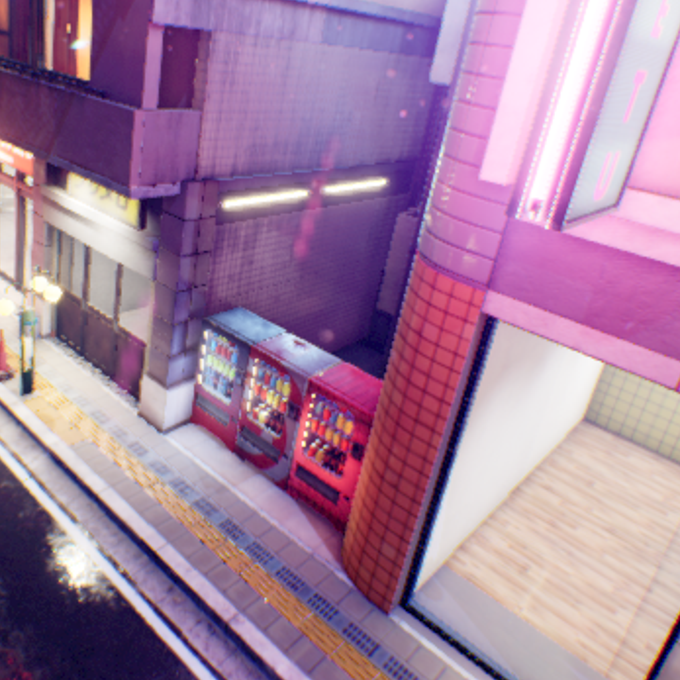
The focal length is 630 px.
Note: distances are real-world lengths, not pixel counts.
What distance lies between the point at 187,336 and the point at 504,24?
21.7 ft

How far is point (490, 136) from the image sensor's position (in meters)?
5.83

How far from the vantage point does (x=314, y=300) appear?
1319 centimetres

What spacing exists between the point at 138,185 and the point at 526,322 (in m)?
5.27

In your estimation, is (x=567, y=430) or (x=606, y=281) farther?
(x=567, y=430)

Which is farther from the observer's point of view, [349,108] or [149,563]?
[349,108]

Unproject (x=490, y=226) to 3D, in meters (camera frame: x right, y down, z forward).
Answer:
(1.42, -1.14, 6.38)

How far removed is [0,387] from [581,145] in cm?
1029

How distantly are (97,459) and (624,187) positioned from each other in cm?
811

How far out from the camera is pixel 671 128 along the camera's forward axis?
17.6 feet

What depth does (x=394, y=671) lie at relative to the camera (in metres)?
7.89

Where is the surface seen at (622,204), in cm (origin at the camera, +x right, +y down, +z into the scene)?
(228, -115, 556)

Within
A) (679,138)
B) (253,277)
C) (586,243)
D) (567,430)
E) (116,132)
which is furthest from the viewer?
(567,430)

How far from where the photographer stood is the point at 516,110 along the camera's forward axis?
18.5 feet

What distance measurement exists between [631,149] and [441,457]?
397 cm

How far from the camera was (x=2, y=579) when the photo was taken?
7.69m

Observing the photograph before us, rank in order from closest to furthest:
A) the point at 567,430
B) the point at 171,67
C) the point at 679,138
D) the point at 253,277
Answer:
1. the point at 679,138
2. the point at 171,67
3. the point at 253,277
4. the point at 567,430

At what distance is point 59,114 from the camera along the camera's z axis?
873 centimetres

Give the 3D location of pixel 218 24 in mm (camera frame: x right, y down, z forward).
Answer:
(-1684, -4387, 8135)

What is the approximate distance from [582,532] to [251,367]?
19.1ft

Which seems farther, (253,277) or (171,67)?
(253,277)

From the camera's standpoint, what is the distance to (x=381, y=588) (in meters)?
8.50

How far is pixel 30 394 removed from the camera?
10698 mm
